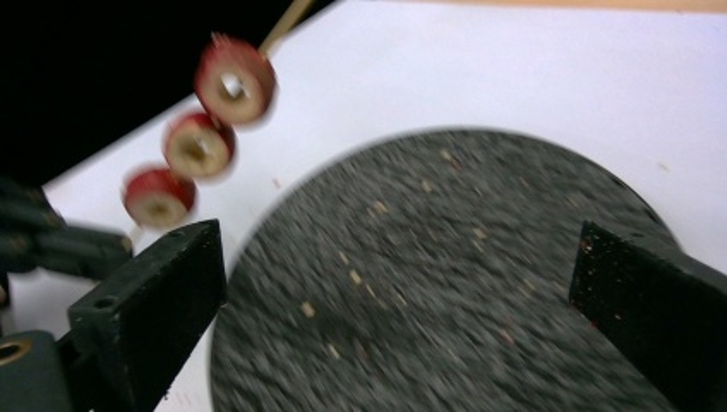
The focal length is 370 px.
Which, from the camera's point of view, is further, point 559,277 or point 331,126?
point 331,126

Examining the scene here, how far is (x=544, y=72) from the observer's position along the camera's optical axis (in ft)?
0.92

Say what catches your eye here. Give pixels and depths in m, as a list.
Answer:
- black plate [429,284]: 0.180 m

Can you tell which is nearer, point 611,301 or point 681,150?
point 611,301

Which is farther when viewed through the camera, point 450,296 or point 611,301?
point 450,296

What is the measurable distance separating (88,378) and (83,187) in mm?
429

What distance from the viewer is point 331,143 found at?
0.998 ft

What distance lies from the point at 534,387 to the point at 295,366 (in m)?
0.10

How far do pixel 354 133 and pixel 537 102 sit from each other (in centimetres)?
13.7

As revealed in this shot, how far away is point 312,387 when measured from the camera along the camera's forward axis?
0.16 metres

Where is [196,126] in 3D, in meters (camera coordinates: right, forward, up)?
(-0.066, 0.148, 0.032)

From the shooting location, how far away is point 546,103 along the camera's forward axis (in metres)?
0.26

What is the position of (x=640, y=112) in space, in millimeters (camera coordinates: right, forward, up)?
(168, 223, 56)

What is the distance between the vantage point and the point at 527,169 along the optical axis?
19.9cm

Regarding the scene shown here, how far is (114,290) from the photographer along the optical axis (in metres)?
0.06

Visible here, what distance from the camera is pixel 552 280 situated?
0.526 feet

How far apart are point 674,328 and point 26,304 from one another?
0.39 m

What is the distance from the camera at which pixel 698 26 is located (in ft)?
0.85
